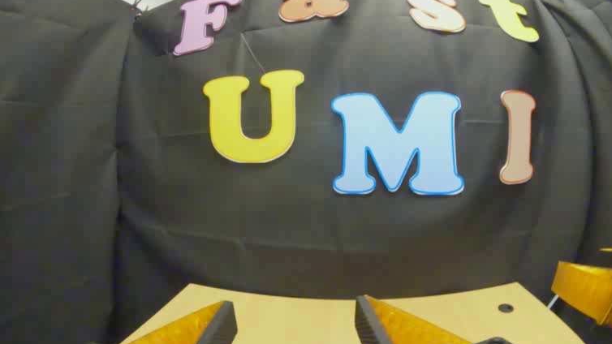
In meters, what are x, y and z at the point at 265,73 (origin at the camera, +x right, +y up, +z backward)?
(-0.137, 0.385, -0.825)

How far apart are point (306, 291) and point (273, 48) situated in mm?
991

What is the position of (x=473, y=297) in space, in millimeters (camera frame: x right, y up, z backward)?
(559, -457, -627)

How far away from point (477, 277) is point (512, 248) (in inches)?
7.17

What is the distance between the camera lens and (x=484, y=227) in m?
0.72

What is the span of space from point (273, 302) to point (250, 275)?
0.19 metres

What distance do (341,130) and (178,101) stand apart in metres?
0.64

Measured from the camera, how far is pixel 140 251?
0.95m

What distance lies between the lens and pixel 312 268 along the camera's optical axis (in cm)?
83.9

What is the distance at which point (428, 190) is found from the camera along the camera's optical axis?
0.75 metres

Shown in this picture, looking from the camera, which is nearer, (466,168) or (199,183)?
(466,168)

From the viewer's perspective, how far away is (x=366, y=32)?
74.6cm

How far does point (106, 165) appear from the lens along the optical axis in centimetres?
91.8

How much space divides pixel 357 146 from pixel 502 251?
2.290 feet

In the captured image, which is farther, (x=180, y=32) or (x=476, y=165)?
(x=180, y=32)

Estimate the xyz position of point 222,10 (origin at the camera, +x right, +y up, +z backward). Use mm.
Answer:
(-332, 766, -837)

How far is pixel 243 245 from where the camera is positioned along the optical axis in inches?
34.41

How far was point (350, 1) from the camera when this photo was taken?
0.74m

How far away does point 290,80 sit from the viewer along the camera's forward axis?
80.5cm

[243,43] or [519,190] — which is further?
[243,43]

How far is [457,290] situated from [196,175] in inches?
42.62
